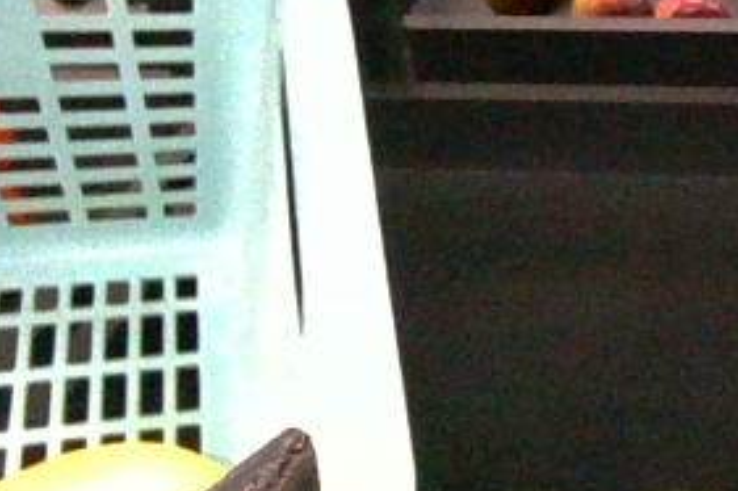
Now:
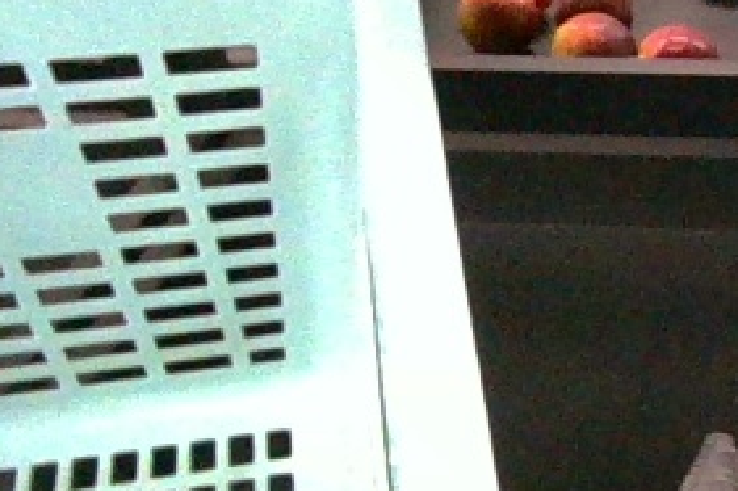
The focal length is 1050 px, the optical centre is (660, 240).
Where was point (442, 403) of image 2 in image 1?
moved
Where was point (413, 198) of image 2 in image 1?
moved
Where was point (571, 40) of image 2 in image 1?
[590, 3]
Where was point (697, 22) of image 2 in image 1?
out of view
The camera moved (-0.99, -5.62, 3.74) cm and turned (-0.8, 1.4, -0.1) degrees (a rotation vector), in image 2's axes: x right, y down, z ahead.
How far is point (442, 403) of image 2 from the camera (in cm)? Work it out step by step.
In image 1: it moved, so can't triangulate
Estimated depth ≈ 20.1 cm
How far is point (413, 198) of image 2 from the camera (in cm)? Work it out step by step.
In image 1: it moved, so can't triangulate
Estimated depth ≈ 23.5 cm
